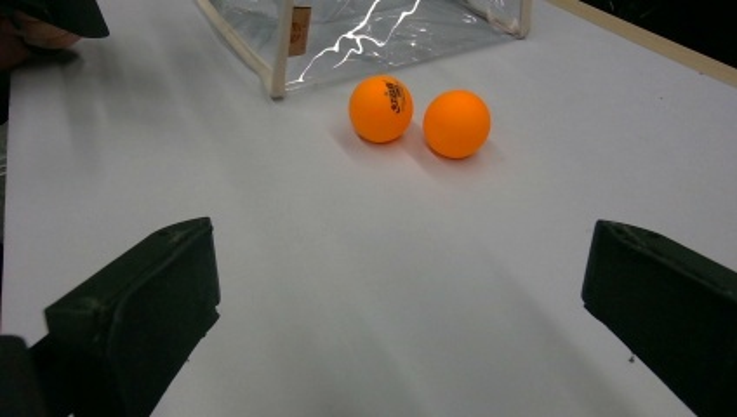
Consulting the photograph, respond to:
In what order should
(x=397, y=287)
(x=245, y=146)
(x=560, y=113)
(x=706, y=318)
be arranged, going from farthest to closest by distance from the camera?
1. (x=560, y=113)
2. (x=245, y=146)
3. (x=397, y=287)
4. (x=706, y=318)

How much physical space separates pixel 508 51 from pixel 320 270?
0.27 metres

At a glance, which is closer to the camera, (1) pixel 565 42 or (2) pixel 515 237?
(2) pixel 515 237

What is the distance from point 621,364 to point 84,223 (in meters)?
0.26

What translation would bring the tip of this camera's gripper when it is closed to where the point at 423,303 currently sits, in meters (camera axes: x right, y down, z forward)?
(0.016, 0.036, 0.058)

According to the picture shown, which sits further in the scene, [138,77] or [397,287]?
[138,77]

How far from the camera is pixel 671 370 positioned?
69 mm

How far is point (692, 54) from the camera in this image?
15.60 inches

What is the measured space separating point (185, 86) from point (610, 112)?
1.033ft

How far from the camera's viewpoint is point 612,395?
0.15 meters

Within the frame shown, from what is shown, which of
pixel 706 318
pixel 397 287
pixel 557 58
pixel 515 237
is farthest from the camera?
pixel 557 58

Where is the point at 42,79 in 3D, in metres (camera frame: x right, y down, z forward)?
(-0.237, -0.094, 0.274)

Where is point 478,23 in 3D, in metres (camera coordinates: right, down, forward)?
(0.109, -0.182, 0.371)

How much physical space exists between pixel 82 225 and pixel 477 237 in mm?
201

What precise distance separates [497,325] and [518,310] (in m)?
0.01

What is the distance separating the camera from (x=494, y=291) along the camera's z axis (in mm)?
176

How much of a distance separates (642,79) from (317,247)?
312 millimetres

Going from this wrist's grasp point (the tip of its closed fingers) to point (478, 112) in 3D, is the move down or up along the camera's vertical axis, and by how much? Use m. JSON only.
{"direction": "up", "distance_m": 0.061}

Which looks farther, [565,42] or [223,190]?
[565,42]

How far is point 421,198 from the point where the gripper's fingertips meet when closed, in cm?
10.3

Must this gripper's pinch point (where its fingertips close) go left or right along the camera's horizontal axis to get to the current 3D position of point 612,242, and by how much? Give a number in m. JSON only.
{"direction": "right", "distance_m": 0.042}

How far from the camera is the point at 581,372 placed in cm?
15.3

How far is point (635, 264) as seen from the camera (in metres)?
0.07

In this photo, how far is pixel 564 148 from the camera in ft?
0.81

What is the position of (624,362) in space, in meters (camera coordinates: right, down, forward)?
(0.107, 0.064, 0.156)

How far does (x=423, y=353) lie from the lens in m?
0.15

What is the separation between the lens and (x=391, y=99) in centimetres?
21.8
